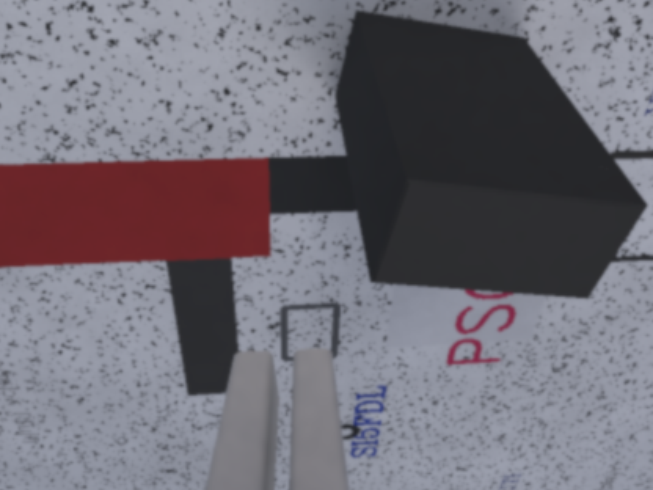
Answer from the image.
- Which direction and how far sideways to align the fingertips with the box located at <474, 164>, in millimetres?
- Should be 44 millimetres to the right.
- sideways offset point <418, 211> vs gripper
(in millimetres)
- Close to 29 millimetres to the right.
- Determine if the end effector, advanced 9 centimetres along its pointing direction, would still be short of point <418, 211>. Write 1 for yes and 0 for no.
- 0
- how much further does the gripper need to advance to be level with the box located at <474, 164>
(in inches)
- 2.4 inches in the pointing direction.
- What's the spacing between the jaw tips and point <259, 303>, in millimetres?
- 204 millimetres in a straight line.
